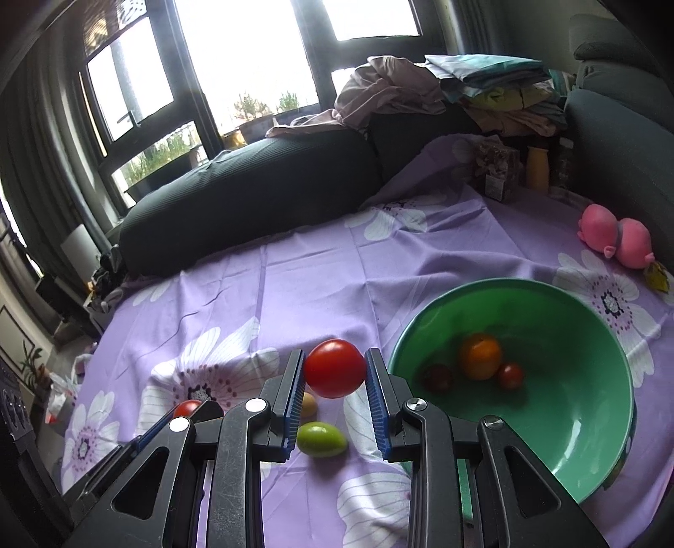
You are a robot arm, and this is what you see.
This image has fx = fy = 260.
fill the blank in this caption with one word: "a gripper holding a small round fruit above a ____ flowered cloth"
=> purple
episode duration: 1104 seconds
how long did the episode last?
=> 1104 seconds
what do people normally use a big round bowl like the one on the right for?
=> holding or mixing food
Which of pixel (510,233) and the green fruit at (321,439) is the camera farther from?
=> Pixel (510,233)
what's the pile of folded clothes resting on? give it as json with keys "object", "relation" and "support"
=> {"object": "pile of folded clothes", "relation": "on", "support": "sofa"}
